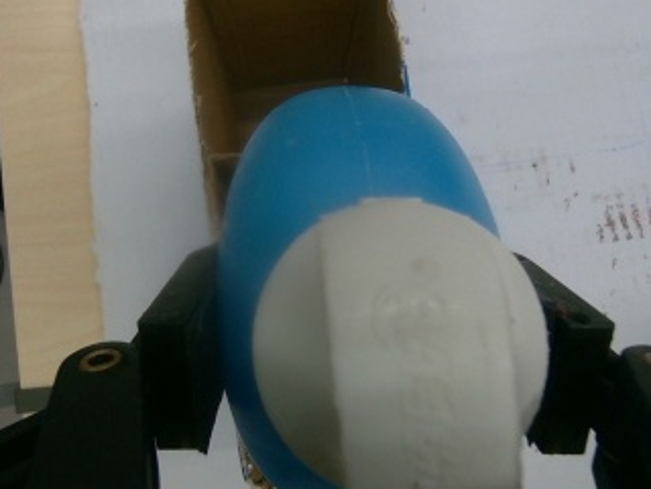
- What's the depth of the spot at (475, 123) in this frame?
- 376 mm
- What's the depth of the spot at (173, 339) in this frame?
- 68 mm
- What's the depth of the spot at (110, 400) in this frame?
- 59 mm
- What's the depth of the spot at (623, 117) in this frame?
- 381 mm
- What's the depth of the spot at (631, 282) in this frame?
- 373 mm
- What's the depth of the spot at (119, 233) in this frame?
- 369 mm
